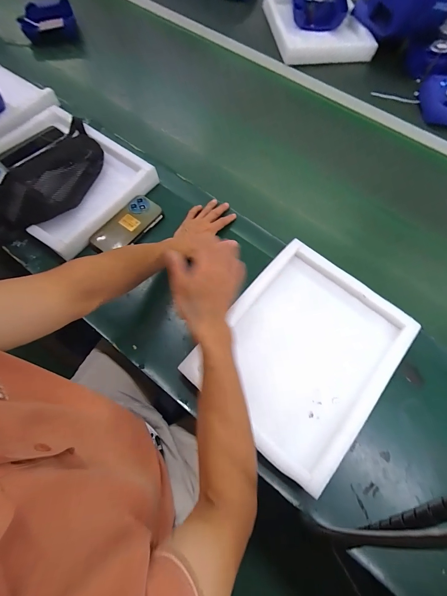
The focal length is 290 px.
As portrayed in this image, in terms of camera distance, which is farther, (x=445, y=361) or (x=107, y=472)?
(x=445, y=361)

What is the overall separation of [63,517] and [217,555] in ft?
0.471

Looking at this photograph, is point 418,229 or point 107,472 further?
point 418,229

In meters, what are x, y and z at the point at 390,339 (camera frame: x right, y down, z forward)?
(0.305, 0.076, 0.522)

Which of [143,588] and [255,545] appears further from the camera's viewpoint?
[255,545]

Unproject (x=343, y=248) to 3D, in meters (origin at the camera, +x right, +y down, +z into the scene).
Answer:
(0.329, -0.137, 0.784)

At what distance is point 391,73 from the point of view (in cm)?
87.2

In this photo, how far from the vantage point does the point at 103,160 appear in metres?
0.672

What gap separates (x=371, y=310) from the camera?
54.4cm

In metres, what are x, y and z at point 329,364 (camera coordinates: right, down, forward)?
(0.193, 0.120, 0.520)

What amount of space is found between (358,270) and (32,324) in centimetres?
75.6

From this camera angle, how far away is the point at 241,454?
32.5cm

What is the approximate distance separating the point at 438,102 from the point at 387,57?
24.3 centimetres

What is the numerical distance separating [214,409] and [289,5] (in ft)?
4.532

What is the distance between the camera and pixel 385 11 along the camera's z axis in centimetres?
86.8

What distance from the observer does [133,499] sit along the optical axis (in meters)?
0.330

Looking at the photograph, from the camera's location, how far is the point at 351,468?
0.474m

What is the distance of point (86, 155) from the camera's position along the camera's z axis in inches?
26.89

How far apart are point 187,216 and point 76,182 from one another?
26.5cm

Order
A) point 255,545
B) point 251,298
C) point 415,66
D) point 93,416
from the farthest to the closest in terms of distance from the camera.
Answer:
point 255,545
point 415,66
point 251,298
point 93,416

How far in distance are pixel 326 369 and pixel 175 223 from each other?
45.2 cm

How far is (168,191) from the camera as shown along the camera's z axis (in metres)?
0.688

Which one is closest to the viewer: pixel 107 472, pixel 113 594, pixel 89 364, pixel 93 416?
pixel 113 594
